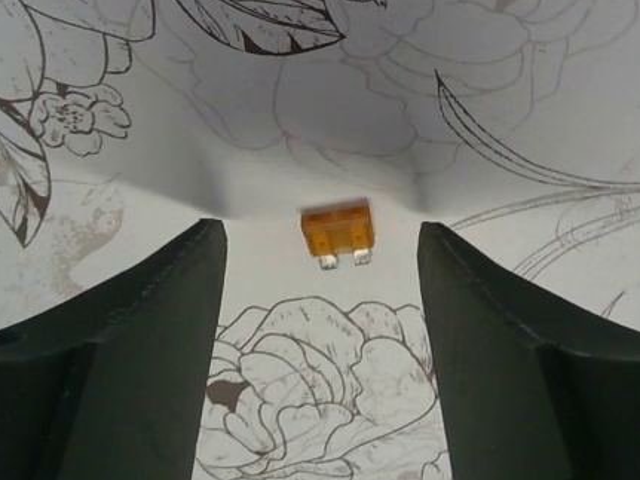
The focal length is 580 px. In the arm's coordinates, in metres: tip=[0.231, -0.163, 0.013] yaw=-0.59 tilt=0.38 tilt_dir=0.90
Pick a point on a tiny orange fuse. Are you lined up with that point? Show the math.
Tiny orange fuse: at (336, 231)
Where the gripper would land: (301, 209)
Offset right in the image ≈ 0.010 m
Offset up in the image ≈ -0.006 m
Image right, in the arm's axes = (cos(yaw), sin(yaw)) = (cos(-0.59), sin(-0.59)) = (0.831, -0.556)
Image up, in the arm's axes = (-sin(yaw), cos(yaw)) = (0.556, 0.831)
Move = offset right × image right + offset up × image up = 0.010 × (0.831, -0.556) + (-0.006) × (0.556, 0.831) = (0.005, -0.011) m
Target = tip + move = (0.231, -0.163) + (0.005, -0.011) = (0.236, -0.174) m
Distance to move = √(0.005² + (-0.011)²) = 0.012 m
Lined up (within 0.02 m)? 0.012 < 0.02, so yes
